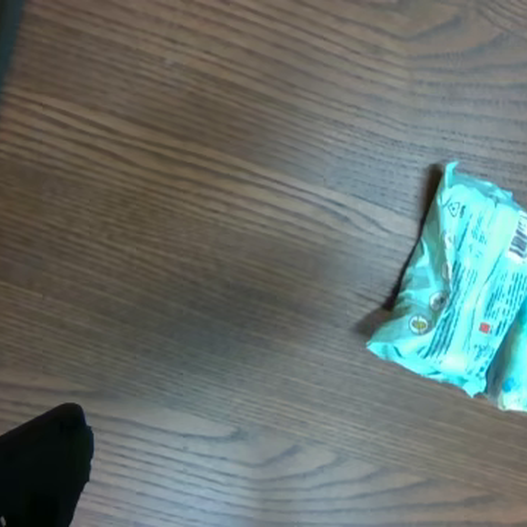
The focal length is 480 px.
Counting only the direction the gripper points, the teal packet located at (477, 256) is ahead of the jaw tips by 18 cm.
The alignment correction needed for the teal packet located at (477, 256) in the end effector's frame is 9 cm right and 4 cm down.
